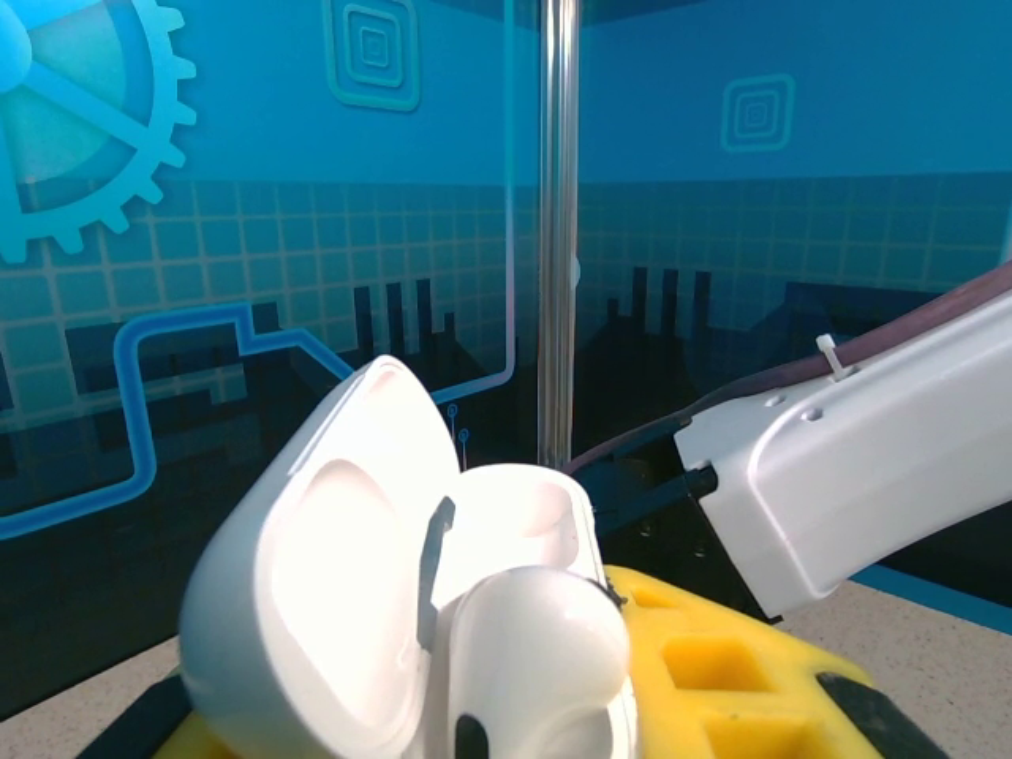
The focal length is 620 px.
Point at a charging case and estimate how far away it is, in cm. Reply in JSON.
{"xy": [324, 592], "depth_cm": 6.4}
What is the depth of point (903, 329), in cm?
19.3
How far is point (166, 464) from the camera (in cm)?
53.6
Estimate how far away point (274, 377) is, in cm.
60.0
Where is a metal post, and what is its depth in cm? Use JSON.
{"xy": [557, 304], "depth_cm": 87.1}
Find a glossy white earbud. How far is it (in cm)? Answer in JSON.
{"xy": [539, 639], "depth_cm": 6.2}
